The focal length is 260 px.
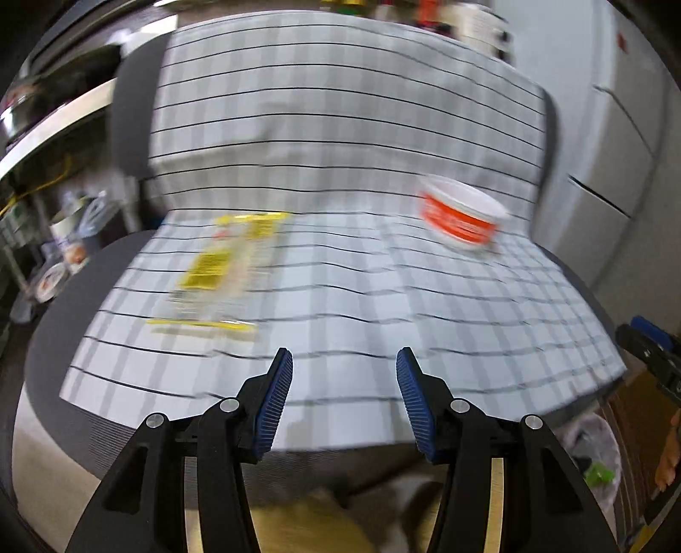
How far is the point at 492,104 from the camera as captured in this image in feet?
1.014

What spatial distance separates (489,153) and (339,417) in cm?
45.2

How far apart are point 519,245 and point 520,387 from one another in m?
0.323

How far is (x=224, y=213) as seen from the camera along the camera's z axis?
369mm

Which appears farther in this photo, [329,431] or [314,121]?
[314,121]

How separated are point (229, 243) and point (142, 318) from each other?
0.139 m

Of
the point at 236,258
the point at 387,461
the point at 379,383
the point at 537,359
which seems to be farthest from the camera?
the point at 236,258

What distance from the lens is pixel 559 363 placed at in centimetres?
20.4

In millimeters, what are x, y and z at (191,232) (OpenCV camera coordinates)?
(-222, -85, 333)

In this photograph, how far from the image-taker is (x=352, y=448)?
140 millimetres

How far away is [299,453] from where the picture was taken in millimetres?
138

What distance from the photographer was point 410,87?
28.4cm

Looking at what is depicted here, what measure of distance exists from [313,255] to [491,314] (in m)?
0.208

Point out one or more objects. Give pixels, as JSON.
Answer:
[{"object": "lined trash bin", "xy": [596, 460]}]

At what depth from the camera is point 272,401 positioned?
84 millimetres

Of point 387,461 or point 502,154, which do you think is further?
point 502,154

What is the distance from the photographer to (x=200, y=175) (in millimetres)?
313

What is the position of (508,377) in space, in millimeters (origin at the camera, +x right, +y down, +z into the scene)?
(147, 79, 191)
